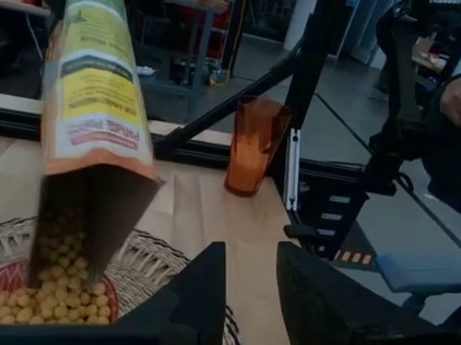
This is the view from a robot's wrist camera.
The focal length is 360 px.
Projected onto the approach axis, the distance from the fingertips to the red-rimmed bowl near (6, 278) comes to 15.9 cm.
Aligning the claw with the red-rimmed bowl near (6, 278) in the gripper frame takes 19.6 cm to the left and 10.9 cm down.
